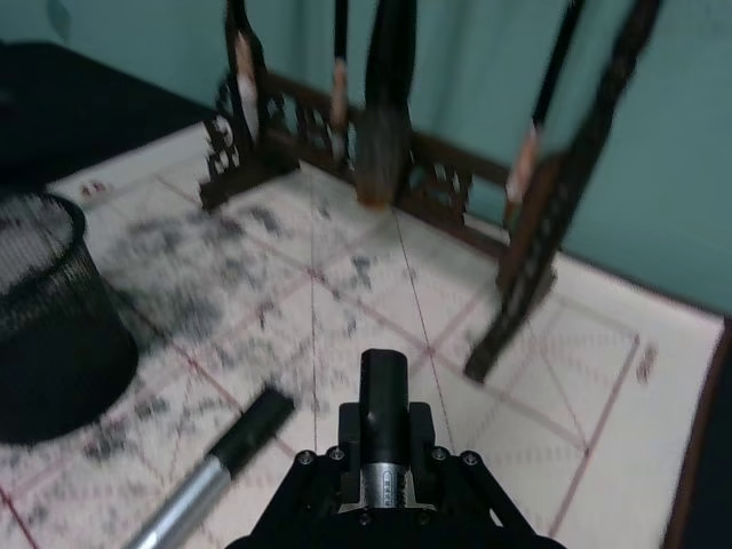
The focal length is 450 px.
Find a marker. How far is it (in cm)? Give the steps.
Location: (219, 476)
Edge pixels: (196, 463), (226, 489)
Span in pixels = sqrt((226 - 196)**2 + (489 - 463)**2) = 40 px
Real span ~ 1.8 cm
Depth = focal length * real span / span in pixels = 450 * 1.8 / 40 = 20.2 cm
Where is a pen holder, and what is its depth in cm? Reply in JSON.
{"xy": [46, 332], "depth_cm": 18.9}
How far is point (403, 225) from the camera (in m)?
0.364
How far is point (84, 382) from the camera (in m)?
0.218
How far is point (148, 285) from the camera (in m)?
0.302
